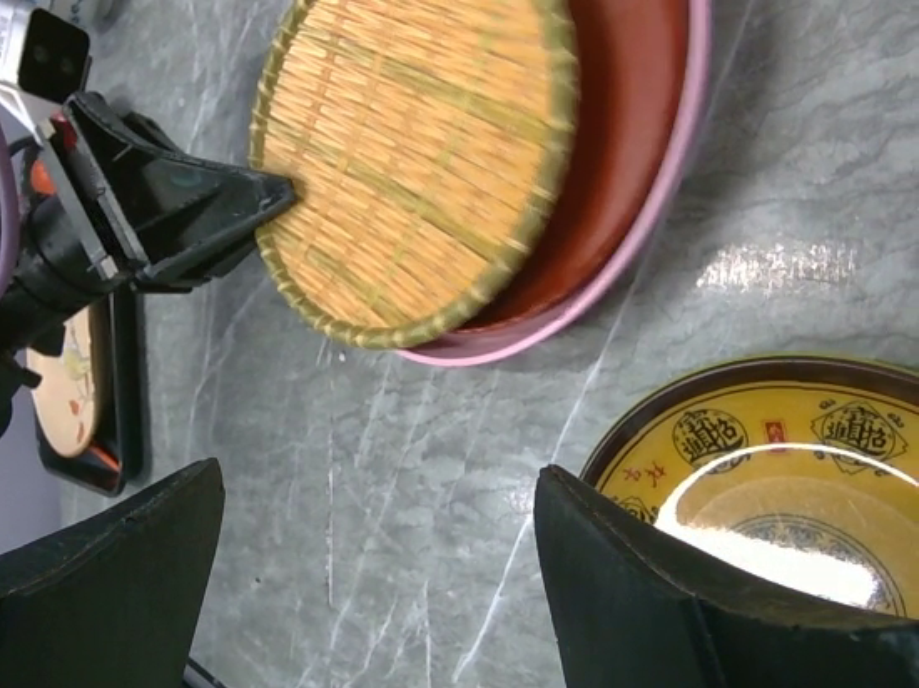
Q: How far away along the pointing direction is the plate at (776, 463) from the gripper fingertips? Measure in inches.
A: 1.2 in
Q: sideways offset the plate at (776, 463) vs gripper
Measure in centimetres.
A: right by 12.0 cm
